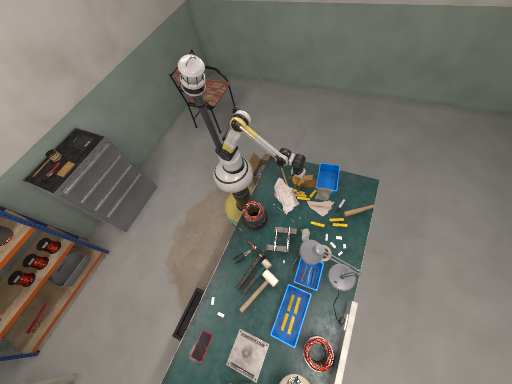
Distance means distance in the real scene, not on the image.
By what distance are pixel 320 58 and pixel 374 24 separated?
2.359ft

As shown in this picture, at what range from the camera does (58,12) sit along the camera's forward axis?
1977 millimetres

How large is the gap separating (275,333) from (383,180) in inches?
81.60

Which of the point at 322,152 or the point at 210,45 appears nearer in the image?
the point at 322,152

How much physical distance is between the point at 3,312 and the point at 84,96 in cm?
211.0

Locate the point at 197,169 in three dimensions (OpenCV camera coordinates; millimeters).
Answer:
(-793, -305, 3078)

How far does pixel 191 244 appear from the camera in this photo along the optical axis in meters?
2.562

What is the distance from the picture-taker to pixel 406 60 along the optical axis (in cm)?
273.5

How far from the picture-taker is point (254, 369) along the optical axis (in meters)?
1.311

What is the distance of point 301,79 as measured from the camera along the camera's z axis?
3.503m

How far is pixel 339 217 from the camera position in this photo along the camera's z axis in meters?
1.684

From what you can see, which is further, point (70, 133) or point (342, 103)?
point (342, 103)

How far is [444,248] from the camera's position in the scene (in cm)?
217.1

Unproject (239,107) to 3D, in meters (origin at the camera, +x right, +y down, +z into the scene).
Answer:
(-0.259, -1.326, 3.563)

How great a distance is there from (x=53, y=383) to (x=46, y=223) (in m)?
1.432

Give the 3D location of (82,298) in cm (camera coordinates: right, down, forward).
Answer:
(-186.5, 114.5, 244.0)

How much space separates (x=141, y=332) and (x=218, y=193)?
1.618 metres

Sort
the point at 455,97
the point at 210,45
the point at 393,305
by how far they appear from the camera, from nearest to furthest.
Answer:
the point at 393,305
the point at 455,97
the point at 210,45

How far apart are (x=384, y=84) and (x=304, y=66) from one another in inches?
44.21

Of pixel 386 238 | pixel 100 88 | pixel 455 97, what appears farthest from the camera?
pixel 455 97

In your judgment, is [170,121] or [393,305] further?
[170,121]

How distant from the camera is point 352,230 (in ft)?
5.326

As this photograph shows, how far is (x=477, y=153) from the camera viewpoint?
2.600 m
